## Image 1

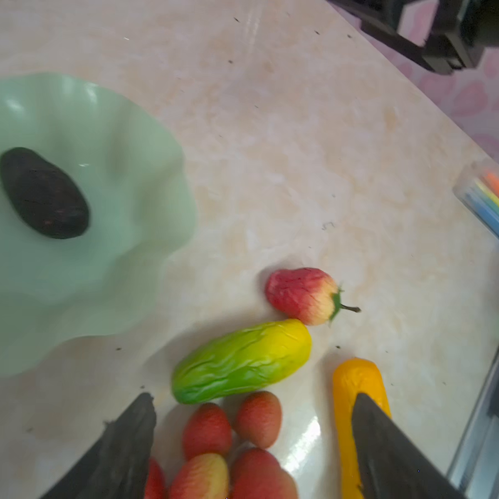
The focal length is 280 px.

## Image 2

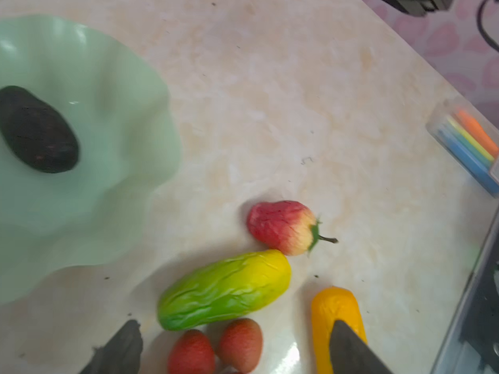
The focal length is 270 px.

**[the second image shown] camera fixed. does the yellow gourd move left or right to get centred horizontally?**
Left.

